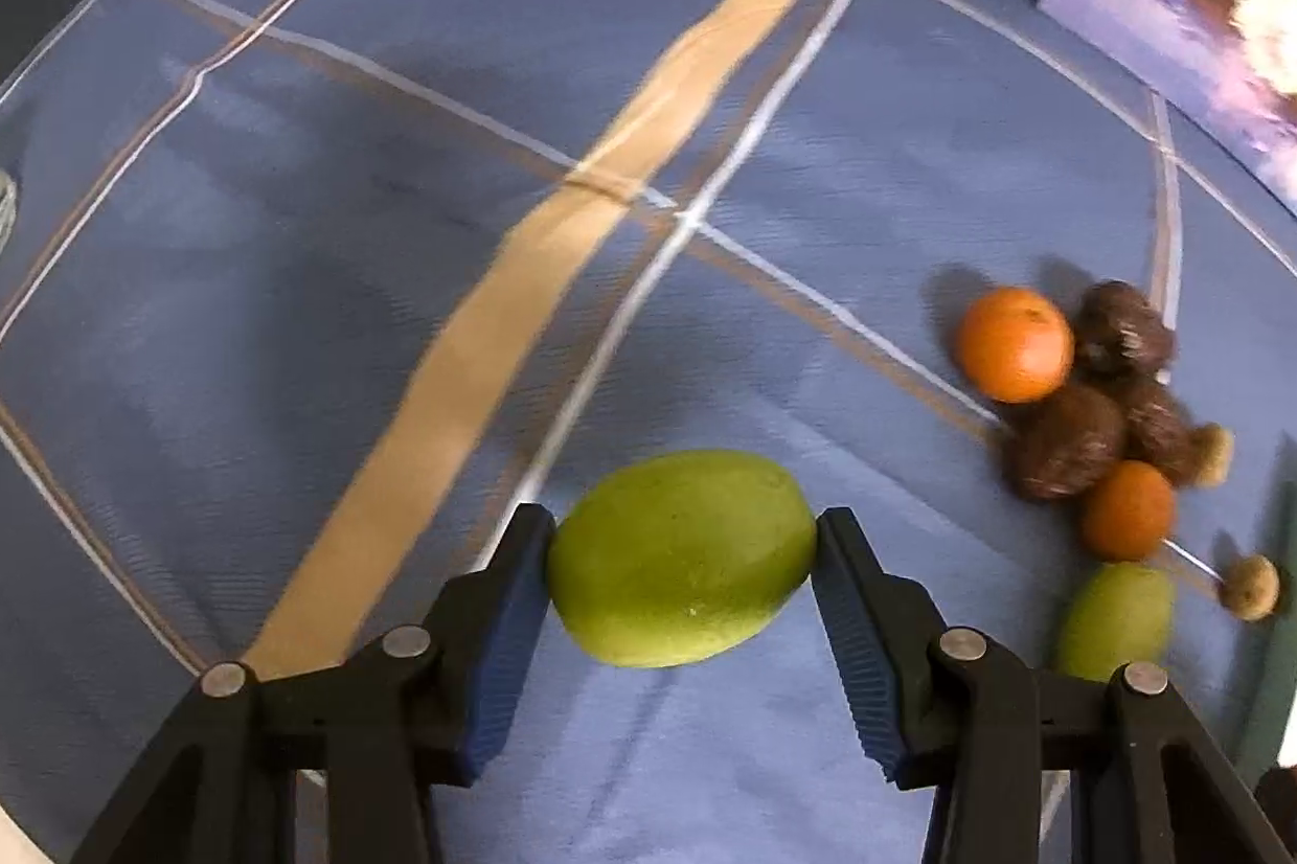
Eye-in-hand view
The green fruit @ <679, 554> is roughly 46 millimeters across.
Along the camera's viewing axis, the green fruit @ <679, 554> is 95 millimeters out.
